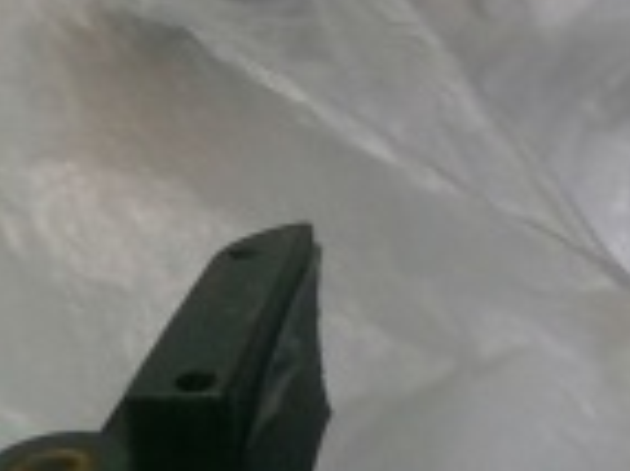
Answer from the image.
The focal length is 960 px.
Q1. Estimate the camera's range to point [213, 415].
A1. about 2.9 in

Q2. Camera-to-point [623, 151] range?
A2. about 12.6 in

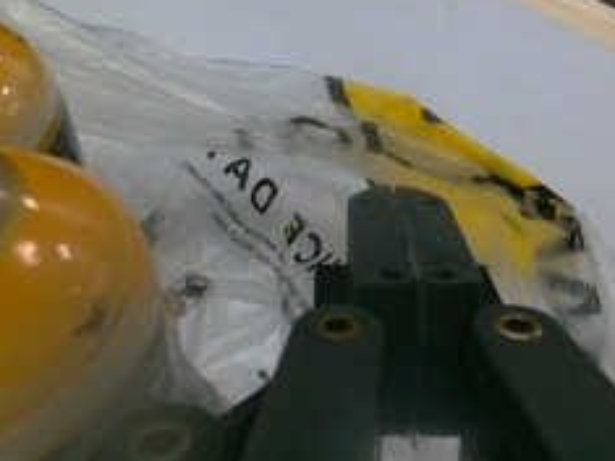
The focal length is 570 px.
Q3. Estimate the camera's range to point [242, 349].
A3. about 8.6 in

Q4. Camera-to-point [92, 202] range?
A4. about 3.8 in

